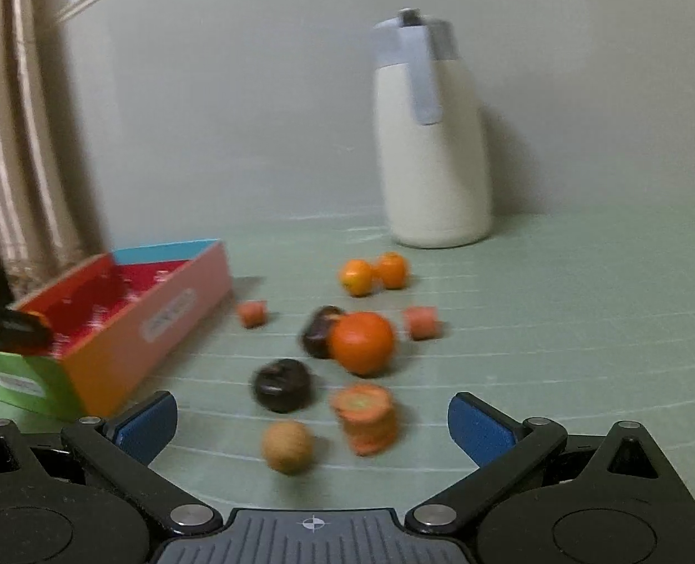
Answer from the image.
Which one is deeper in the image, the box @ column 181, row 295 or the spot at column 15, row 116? spot at column 15, row 116
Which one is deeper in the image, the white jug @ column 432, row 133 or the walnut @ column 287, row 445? white jug
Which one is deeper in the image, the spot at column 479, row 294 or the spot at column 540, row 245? spot at column 540, row 245
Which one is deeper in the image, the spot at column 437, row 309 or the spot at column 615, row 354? spot at column 437, row 309
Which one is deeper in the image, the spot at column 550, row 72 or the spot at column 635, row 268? spot at column 550, row 72
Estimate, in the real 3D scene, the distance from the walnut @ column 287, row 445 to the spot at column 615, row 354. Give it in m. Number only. 0.214
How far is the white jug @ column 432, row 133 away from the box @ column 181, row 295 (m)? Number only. 0.292
